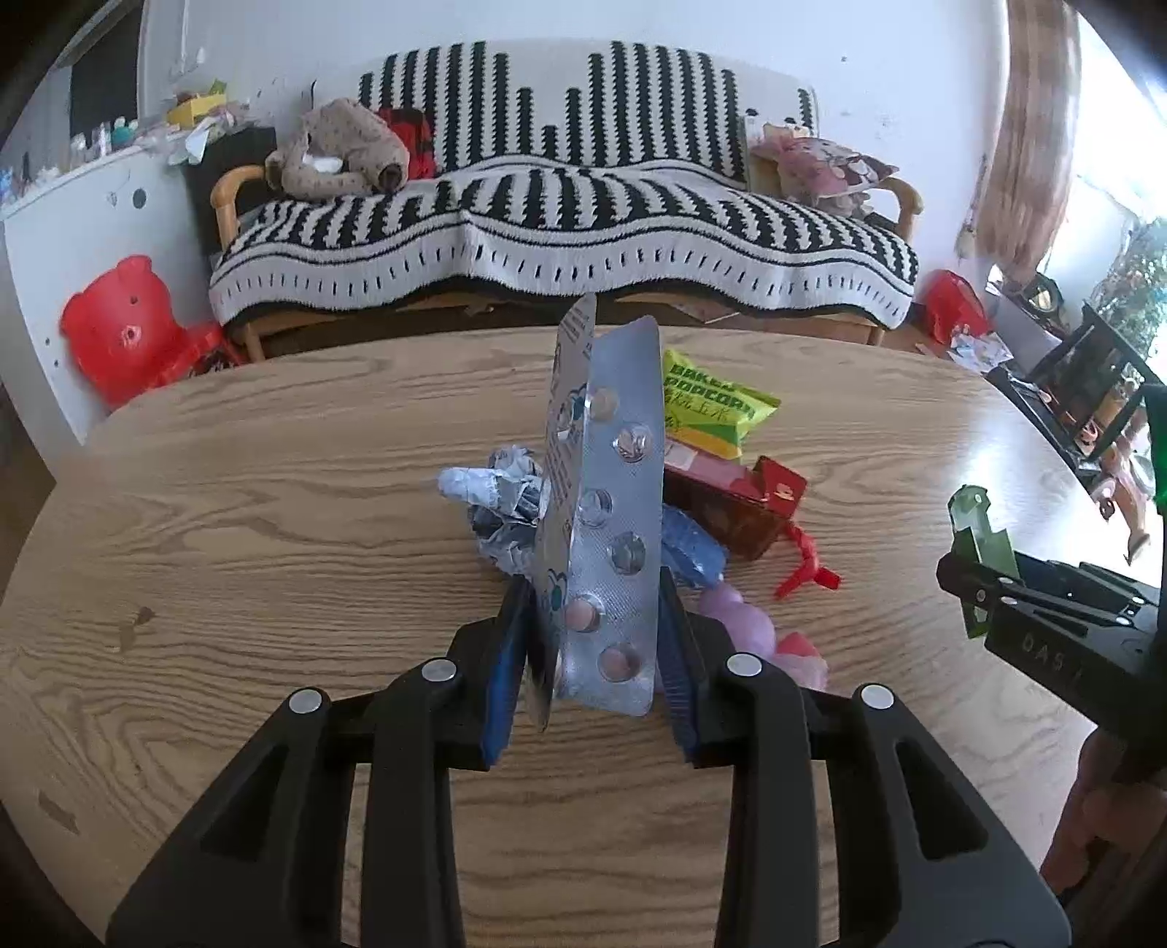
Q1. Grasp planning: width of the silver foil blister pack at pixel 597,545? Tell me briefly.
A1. About 0.028 metres, judging by the image.

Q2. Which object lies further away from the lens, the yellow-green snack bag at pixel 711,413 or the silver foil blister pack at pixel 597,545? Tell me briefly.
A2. The more distant is the yellow-green snack bag.

